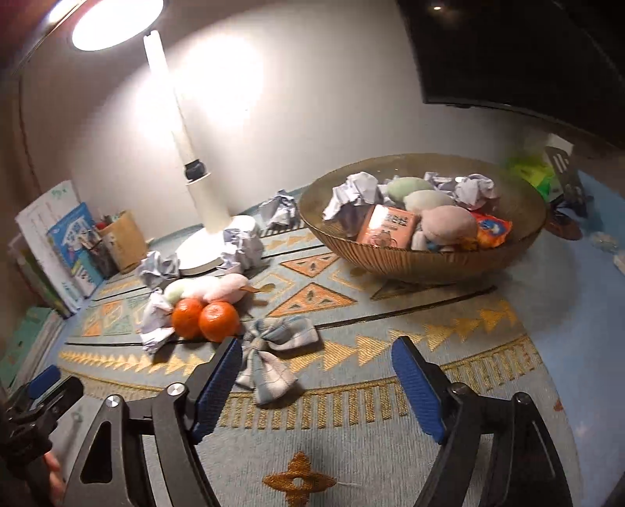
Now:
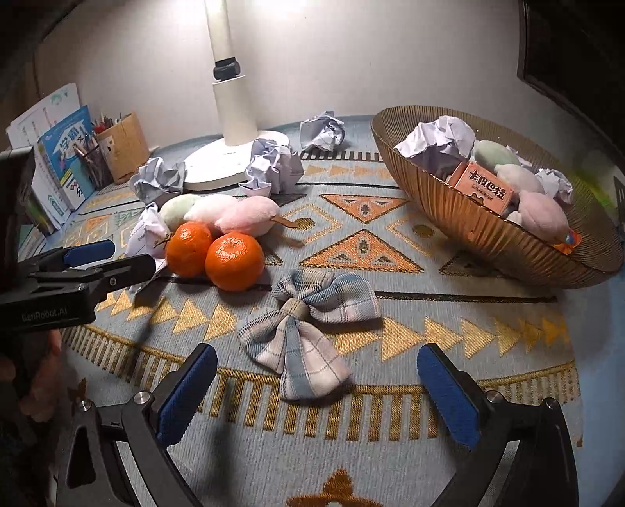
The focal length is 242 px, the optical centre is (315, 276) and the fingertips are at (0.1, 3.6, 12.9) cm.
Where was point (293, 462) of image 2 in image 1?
[265, 448]
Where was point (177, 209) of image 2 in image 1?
[176, 291]
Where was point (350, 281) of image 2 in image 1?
[295, 320]
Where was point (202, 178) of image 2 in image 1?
[192, 265]
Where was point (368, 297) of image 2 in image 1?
[308, 329]
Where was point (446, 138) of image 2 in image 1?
[355, 193]
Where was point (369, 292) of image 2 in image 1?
[308, 325]
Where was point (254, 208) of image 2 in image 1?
[227, 283]
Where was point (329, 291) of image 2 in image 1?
[280, 329]
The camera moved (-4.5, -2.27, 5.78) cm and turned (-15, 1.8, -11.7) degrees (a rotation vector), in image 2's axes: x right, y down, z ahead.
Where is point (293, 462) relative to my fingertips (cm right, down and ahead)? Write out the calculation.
In image 1: (265, 448)
Lens distortion: noticeable, but triangulation still works here
With the camera's turn undone = (265, 448) rotated by (15, -1.8, 11.7) degrees = (240, 355)
Parallax in y = 355 - 462 = -107 px
Pixels from centre = 355 - 276 = 79 px
Depth = (focal length × move down - pixels from centre × move ahead) / parallax = (242 × (-2.27) - 79 × 5.78) / (-107) = (-549.34 - 456.62) / (-107) = -1005.96 / (-107) = 9.4 cm
Right of the camera ≈ -1.1 cm
Down from the camera ≈ 9.3 cm
From the fingertips = (right, down, depth) - fingertips = (-1.1, 9.3, 9.4) - (0.1, 3.6, 12.9) = (-1.2, 5.7, -3.5) cm
Is that point where the fingertips would close? no
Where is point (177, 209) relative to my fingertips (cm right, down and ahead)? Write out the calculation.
In image 1: (176, 291)
Lens distortion: too large to triangulate
Depth by eye ≈ 17.5 cm
Right of the camera ≈ -11.7 cm
Down from the camera ≈ -5.7 cm
From the fingertips = (right, down, depth) - fingertips = (-11.7, -5.7, 17.5) - (0.1, 3.6, 12.9) = (-11.8, -9.3, 4.6) cm
Is that point where the fingertips would close? no
